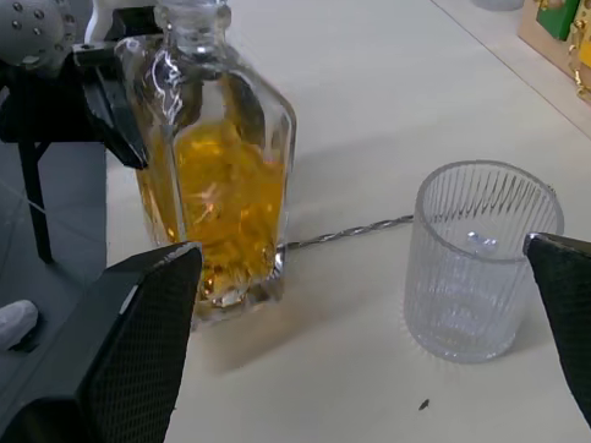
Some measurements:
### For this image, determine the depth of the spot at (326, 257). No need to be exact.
32 centimetres

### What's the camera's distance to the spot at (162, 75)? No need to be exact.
20 centimetres

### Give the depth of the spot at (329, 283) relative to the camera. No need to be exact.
31 centimetres

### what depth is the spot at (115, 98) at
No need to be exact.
24 centimetres

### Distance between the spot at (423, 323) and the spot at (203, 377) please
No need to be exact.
13 centimetres

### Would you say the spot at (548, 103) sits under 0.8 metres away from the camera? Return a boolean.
true

